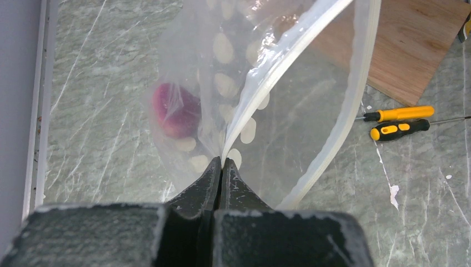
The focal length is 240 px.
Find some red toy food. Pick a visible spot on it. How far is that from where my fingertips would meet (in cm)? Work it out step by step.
Where the fingertips would meet: pixel (224, 163), depth ≈ 14.9 cm
Red toy food: pixel (175, 104), depth ≈ 37.8 cm
Forward = object depth − fingertip depth = 37.8 − 14.9 = 22.9 cm
Right of the fingertips ≈ -8.7 cm
Down from the fingertips ≈ -6.6 cm
Straight-line distance = √(forward² + right² + down²) = √(22.9² + (-8.7)² + (-6.6)²) = 25.4 cm
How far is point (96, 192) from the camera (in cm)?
35.4
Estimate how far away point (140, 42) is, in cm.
42.6
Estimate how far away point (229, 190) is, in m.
0.093
